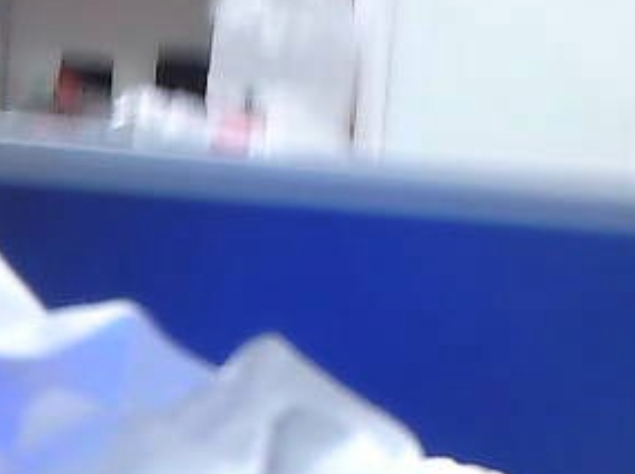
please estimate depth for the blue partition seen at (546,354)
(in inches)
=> Depth: 21.2 inches.
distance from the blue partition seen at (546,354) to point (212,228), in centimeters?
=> That's roughly 19.1 centimeters.
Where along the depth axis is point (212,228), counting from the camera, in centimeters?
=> Maybe 50.3 centimeters.
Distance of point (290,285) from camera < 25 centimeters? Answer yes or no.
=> No
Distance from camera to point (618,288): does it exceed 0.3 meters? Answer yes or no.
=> Yes
